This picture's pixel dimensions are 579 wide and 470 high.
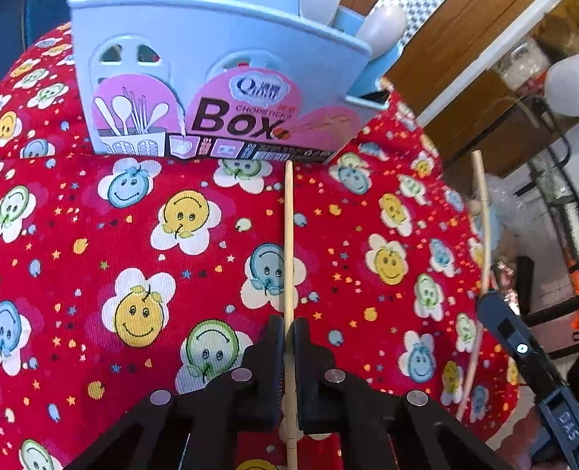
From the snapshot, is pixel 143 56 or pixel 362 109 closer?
pixel 143 56

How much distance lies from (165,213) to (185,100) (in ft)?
0.203

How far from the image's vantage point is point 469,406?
150mm

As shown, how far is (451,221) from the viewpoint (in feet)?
0.810

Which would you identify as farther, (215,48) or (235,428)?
(215,48)

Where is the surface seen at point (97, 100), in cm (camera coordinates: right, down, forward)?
(-9.9, -7.2, 9.6)

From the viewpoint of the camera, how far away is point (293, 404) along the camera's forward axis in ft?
0.350

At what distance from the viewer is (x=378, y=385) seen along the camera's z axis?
0.134 meters

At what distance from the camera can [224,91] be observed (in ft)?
0.376

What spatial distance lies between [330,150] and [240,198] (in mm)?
81

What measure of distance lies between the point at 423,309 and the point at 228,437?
0.550 feet

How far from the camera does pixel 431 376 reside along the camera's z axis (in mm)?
148

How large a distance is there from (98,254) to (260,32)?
13.0cm

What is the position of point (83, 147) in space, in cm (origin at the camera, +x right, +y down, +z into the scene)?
(-14.4, -6.5, 13.6)

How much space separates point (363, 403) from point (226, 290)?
0.290 ft

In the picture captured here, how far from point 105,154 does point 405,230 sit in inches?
9.15

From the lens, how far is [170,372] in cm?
10.1

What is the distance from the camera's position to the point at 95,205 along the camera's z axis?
119 millimetres

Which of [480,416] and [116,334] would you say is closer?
[116,334]

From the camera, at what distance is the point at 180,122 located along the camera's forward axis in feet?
0.419

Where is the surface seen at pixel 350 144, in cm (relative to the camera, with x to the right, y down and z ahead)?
(6.4, -9.7, 26.1)

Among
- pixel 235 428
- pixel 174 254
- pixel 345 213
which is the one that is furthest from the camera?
pixel 345 213

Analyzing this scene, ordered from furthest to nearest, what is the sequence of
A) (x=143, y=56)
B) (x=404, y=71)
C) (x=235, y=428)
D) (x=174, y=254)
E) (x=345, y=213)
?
(x=404, y=71), (x=345, y=213), (x=174, y=254), (x=143, y=56), (x=235, y=428)
